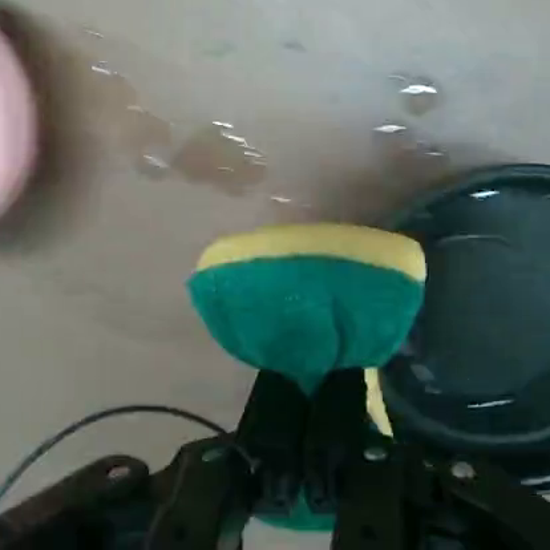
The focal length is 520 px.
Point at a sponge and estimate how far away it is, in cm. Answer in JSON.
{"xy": [307, 310], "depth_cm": 13.8}
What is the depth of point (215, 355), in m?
0.28
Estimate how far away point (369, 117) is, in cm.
23.6
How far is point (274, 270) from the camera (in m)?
0.14
